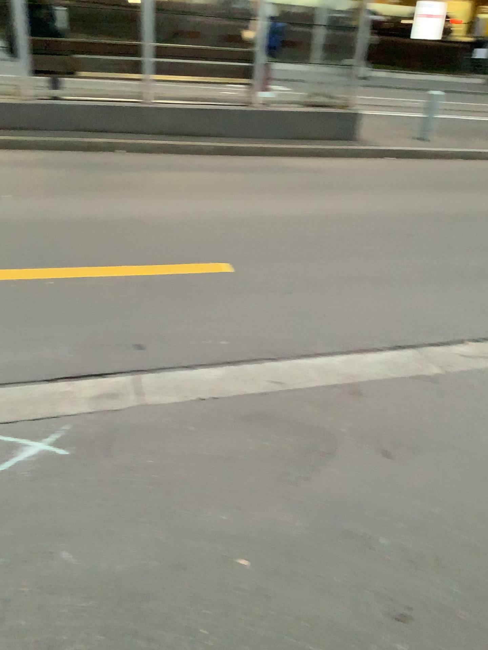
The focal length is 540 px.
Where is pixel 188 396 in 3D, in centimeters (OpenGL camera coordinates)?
(-24, -34, -231)

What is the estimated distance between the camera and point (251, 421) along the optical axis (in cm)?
218

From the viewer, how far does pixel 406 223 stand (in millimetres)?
4934

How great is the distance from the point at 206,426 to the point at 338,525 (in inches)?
25.6

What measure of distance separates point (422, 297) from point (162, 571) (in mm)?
2633

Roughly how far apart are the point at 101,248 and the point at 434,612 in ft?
10.3

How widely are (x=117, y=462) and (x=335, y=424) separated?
2.90 ft

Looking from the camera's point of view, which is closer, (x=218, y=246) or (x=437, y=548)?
(x=437, y=548)

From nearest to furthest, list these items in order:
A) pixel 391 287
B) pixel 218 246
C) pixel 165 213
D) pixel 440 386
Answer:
pixel 440 386
pixel 391 287
pixel 218 246
pixel 165 213

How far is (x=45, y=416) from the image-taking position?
6.91 feet

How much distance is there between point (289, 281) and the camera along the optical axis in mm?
3652

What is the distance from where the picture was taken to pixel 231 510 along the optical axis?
1.75 meters

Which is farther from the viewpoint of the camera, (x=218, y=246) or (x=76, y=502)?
(x=218, y=246)

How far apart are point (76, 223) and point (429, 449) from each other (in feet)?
10.6

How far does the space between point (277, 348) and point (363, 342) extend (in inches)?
19.4

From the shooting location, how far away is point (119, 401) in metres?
2.23

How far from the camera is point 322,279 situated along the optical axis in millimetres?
3740

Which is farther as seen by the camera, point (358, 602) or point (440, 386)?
point (440, 386)

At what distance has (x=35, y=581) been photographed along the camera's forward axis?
1.47 meters

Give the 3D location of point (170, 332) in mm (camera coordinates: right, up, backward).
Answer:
(-398, -80, -2947)

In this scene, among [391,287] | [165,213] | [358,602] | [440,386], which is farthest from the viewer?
[165,213]

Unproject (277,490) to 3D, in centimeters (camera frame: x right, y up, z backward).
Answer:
(12, -59, -184)

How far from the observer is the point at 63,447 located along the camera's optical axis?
76.9 inches
